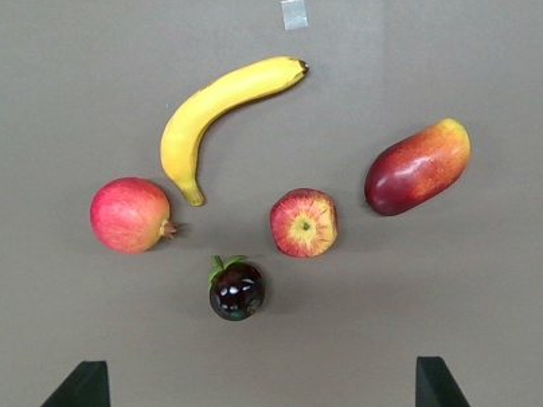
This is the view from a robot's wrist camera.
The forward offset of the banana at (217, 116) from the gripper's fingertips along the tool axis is 14.9 inches.
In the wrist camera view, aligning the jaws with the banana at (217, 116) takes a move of 2.9 inches left and 3.5 inches up.
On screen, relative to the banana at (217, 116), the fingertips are lower.
